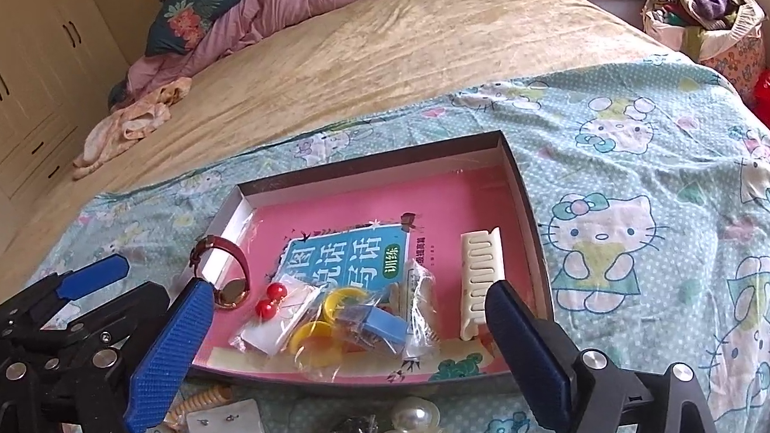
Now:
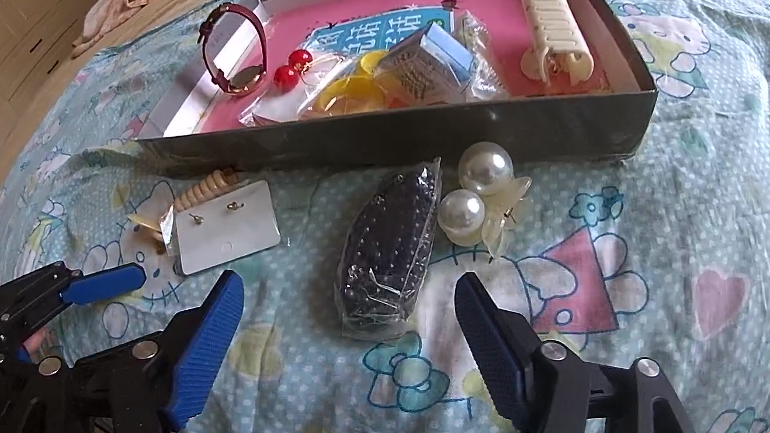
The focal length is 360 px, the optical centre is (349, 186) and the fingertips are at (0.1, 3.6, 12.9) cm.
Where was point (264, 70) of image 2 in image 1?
[248, 289]
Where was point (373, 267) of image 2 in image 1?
out of view
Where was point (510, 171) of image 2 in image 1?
[430, 417]
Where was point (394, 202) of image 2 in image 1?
out of view
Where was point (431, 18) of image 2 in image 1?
[389, 244]
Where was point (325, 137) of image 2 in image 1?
[295, 387]
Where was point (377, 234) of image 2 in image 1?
out of view
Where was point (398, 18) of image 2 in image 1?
[361, 241]
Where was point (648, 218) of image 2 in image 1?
out of view
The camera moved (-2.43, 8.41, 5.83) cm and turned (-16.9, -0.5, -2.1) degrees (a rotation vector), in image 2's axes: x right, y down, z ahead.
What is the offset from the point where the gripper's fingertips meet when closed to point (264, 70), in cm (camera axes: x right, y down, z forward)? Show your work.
Same point in image 1: (248, 289)
Lens distortion: too large to triangulate
Estimated depth ≈ 25.8 cm
Right of the camera ≈ -6.5 cm
Down from the camera ≈ -8.8 cm
Offset = (right, down, depth) - fingertips = (-6.5, -8.8, 25.8) - (0.1, 3.6, 12.9) = (-6.6, -12.4, 12.9) cm
Between the fingers? no
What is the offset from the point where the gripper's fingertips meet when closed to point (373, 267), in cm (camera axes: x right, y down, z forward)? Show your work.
Same point in image 1: out of view, so can't triangulate
Estimated depth ≈ 14.0 cm
Right of the camera = (x - centre x) · depth / focal length = (373 - 349) · 14.0 / 360 = 0.9 cm
Down from the camera = (y - centre y) · depth / focal length = (267 - 186) · 14.0 / 360 = 3.1 cm
Offset = (right, down, depth) - fingertips = (0.9, 3.1, 14.0) - (0.1, 3.6, 12.9) = (0.8, -0.5, 1.1) cm
Between the fingers? maybe
